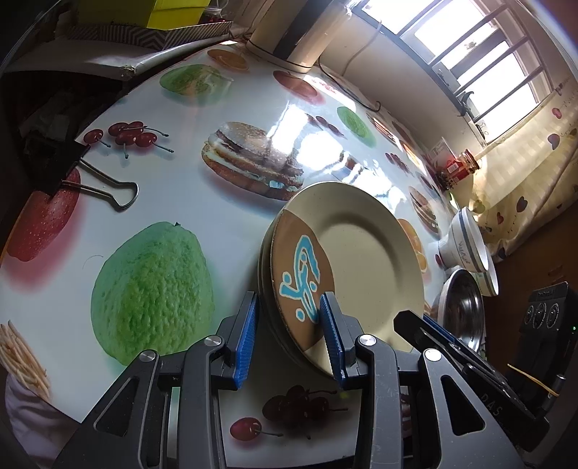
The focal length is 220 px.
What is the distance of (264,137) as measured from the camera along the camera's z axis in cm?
20.2

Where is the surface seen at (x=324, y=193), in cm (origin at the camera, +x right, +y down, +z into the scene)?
(2.7, -3.4, 15.3)

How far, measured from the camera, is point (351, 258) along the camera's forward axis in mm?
157

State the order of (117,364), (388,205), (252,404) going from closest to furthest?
(117,364) → (252,404) → (388,205)

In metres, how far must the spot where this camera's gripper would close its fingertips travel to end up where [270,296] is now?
0.024

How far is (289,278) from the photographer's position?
0.114m

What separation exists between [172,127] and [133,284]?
13.3 cm

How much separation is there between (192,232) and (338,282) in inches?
3.99

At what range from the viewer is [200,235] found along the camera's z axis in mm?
134

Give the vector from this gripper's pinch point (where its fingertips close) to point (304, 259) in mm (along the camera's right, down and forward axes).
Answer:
(10, -24, -2)

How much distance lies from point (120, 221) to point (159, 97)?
0.142 meters

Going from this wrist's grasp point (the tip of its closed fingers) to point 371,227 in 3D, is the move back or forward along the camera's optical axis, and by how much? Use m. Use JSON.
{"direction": "forward", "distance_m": 0.042}

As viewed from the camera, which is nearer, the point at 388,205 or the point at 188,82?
the point at 188,82

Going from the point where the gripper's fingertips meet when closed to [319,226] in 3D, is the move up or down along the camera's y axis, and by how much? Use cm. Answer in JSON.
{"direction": "up", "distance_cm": 4.5}

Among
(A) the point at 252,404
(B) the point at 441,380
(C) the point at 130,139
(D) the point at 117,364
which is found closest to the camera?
(B) the point at 441,380

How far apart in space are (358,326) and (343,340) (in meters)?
0.016

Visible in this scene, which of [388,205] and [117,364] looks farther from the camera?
[388,205]

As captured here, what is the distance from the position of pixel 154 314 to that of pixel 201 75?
265mm

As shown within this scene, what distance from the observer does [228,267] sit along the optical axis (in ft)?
0.445

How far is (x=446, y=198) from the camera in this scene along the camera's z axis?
480 millimetres

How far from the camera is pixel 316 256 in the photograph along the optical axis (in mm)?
139

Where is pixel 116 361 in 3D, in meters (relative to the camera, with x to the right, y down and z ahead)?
(-0.092, 0.065, 0.079)

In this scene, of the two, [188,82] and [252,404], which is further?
[188,82]

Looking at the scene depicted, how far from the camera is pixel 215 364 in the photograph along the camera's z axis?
0.218ft

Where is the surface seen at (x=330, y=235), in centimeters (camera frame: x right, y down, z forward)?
(3.0, -0.4, 15.3)

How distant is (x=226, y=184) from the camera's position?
15.9 centimetres

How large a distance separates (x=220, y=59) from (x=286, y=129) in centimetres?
17.8
